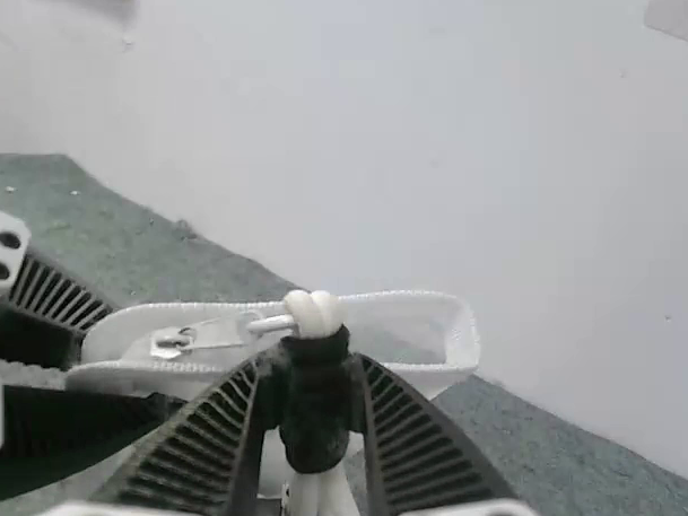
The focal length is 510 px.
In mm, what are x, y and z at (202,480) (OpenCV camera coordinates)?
(-23, 36, 83)

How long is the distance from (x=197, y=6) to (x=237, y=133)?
131 millimetres

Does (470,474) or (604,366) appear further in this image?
(604,366)

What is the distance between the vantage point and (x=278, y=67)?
508 mm

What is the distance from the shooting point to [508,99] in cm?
42.4

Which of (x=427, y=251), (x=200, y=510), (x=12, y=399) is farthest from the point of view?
(x=427, y=251)

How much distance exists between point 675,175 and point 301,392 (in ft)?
1.243

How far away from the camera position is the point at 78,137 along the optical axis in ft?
2.107

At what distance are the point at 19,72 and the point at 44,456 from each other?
0.678m

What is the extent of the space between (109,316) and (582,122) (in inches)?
14.83

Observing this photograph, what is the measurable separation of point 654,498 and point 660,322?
5.68 inches

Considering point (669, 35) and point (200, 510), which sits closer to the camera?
point (200, 510)

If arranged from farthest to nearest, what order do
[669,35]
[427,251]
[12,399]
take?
[427,251], [669,35], [12,399]

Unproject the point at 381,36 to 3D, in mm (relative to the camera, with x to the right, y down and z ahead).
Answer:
(34, -199, 459)

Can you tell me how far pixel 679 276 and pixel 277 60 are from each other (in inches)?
15.95

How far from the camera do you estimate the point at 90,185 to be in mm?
668

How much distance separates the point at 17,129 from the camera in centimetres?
68.2

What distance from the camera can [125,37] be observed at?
0.569 metres

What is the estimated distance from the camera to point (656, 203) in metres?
0.392

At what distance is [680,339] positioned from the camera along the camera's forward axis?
0.411 metres

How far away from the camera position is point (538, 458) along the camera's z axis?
423 millimetres

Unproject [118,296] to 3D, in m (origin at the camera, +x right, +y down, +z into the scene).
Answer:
(-0.210, 0.036, 0.478)

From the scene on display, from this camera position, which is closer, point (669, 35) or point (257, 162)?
point (669, 35)
